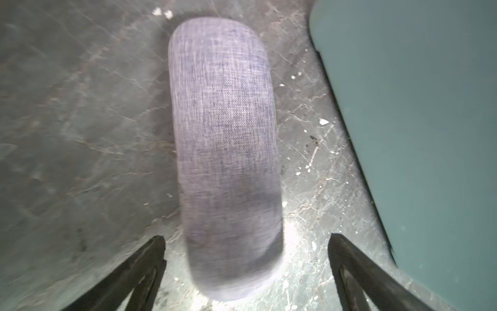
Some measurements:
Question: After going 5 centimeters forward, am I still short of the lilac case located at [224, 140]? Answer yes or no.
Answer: no

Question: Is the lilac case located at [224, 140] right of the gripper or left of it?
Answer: left

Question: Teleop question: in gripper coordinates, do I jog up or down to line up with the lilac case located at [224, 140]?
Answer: up

